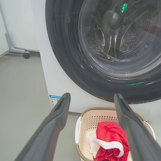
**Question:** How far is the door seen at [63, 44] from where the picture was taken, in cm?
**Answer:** Around 36 cm.

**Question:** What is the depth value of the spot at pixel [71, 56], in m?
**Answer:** 0.39 m, roughly.

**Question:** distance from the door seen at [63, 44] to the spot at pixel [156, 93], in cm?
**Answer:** Around 36 cm.

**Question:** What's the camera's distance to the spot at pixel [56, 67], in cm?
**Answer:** I'd say 45 cm.

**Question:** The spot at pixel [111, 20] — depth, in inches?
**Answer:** Roughly 14 in.

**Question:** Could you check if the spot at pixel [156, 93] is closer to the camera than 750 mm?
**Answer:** Yes.

